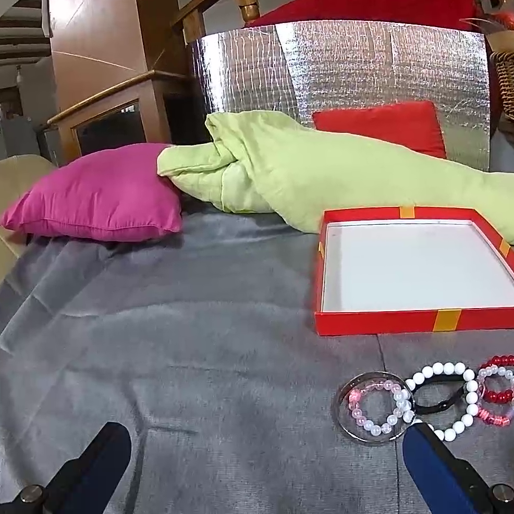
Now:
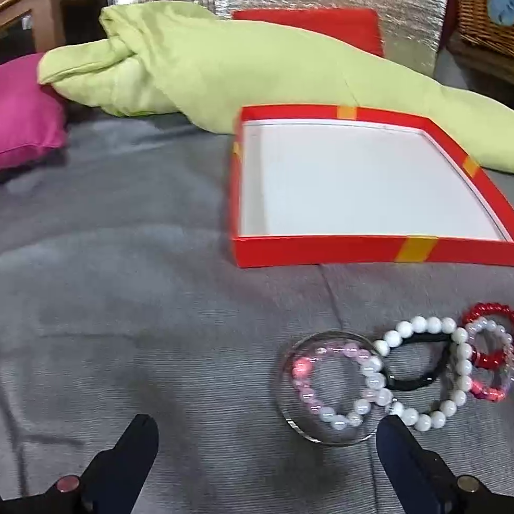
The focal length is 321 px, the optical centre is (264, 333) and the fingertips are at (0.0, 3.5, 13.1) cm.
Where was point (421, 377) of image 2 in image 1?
[438, 404]
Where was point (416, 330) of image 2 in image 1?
[435, 372]
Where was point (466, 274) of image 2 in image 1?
[490, 337]
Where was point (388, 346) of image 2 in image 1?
[414, 383]
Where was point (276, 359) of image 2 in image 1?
[337, 391]
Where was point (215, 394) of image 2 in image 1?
[293, 409]
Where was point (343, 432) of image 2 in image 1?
[378, 437]
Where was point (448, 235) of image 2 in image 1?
[474, 306]
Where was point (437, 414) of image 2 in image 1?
[449, 430]
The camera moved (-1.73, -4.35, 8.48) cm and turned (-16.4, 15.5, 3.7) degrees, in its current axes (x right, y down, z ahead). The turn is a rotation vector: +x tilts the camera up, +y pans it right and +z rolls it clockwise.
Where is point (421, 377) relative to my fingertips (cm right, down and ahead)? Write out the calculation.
In image 1: (438, 404)
Lens distortion: too large to triangulate
Depth ≈ 16.5 cm
Right of the camera ≈ 8.9 cm
Down from the camera ≈ 2.5 cm
Offset = (right, down, depth) - fingertips = (8.9, 2.5, 16.5) - (0.0, 3.5, 13.1) = (8.9, -1.0, 3.4) cm
Would closing now pinch that exact spot? no
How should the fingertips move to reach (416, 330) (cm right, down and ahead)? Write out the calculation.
In image 1: (435, 372)
Lens distortion: too large to triangulate
Depth ≈ 17.0 cm
Right of the camera ≈ 8.7 cm
Down from the camera ≈ -0.2 cm
Offset = (right, down, depth) - fingertips = (8.7, -0.2, 17.0) - (0.0, 3.5, 13.1) = (8.7, -3.7, 3.9) cm
Would closing now pinch that exact spot? no
